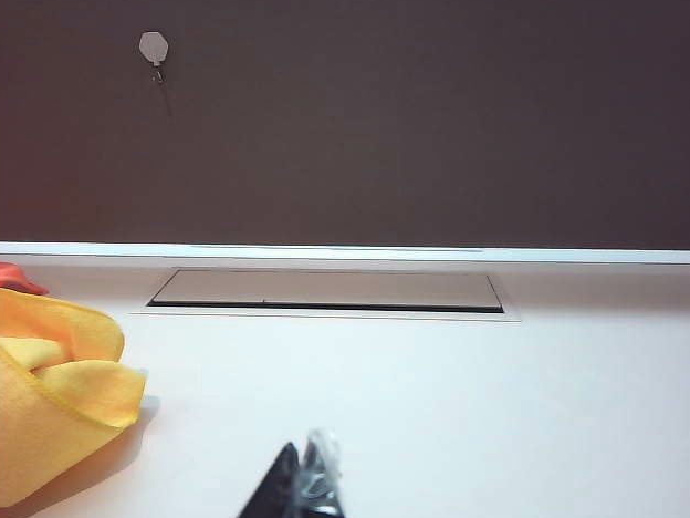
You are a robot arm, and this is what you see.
1. how far away is point [105, 155] from the camera in this shot
Answer in cm. Roughly is fine. Use a full sentence.
The distance from the camera to point [105, 155] is 60 centimeters.
2. Report the depth value at point [334, 218]. Answer in cm. Roughly is fine. Use a full sentence.
Looking through the camera, point [334, 218] is about 61 centimeters away.
3. Tell me the distance from the viewpoint to point [258, 370]. Answer in cm. Roughly is fine. Use a full sentence.
As far as I can tell, point [258, 370] is 43 centimeters from the camera.
4. Distance between point [105, 155] and point [334, 218] please
Answer in cm. Roughly is fine. Use a full sentence.
Going straight from point [105, 155] to point [334, 218] covers 28 centimeters.
5. Please estimate how far point [366, 50] lies from point [487, 122]. Answer in cm. Roughly is fine. Use a full sentence.
Taking depth into account, point [366, 50] and point [487, 122] are 15 centimeters apart.
6. How far apart, point to point, are point [616, 370] and point [396, 107]? Answer in cm. Roughly is fine. Use a full sentence.
distance from point [616, 370] to point [396, 107] is roughly 34 centimeters
